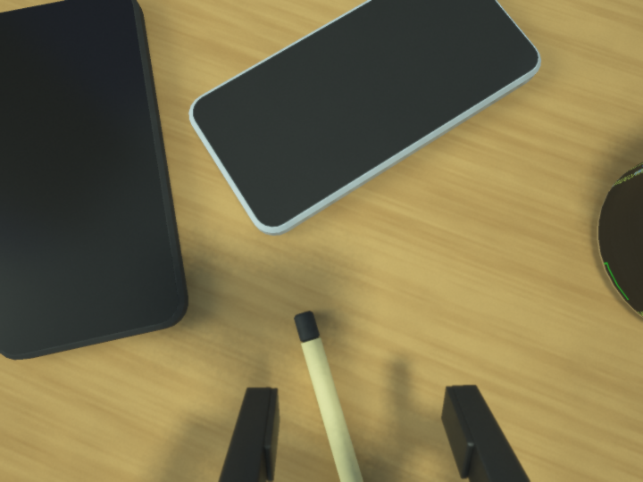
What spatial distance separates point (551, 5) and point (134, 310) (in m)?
0.222

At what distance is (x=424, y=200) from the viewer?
17.6 cm

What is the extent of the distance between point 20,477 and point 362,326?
0.138 meters

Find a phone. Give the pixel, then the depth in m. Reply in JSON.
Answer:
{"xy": [356, 101], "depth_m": 0.175}

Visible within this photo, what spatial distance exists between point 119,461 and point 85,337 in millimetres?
48

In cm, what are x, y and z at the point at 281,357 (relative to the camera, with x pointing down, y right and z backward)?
(4.5, -1.5, -16.4)

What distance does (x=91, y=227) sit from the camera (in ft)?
0.543

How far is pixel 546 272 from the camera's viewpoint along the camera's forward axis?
0.170 metres

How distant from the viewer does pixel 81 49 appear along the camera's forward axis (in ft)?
0.592

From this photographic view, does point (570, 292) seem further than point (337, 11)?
No

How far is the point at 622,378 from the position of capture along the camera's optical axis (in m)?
0.162

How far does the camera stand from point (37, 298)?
160 mm

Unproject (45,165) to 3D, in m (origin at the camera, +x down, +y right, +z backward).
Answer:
(-0.030, -0.111, -0.171)

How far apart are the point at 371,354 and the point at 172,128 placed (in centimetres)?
12.6

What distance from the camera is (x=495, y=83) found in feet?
0.579

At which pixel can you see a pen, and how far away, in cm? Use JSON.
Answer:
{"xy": [328, 398], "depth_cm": 15.3}

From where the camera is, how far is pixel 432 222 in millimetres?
174

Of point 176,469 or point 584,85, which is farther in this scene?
point 584,85
